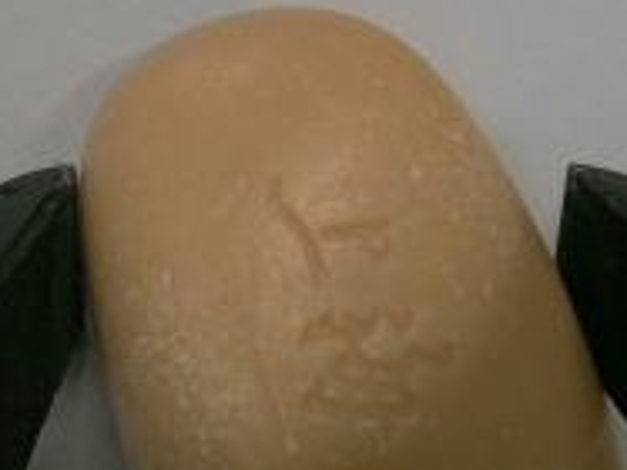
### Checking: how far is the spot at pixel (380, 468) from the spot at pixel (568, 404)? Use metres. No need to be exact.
About 0.02 m, straight-line.

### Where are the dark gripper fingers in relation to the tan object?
The dark gripper fingers are on either side of the tan object, one on the left and one on the right.

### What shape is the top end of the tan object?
Rounded, like the end of an oval

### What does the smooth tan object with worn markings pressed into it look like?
It looks like a bar of soap.

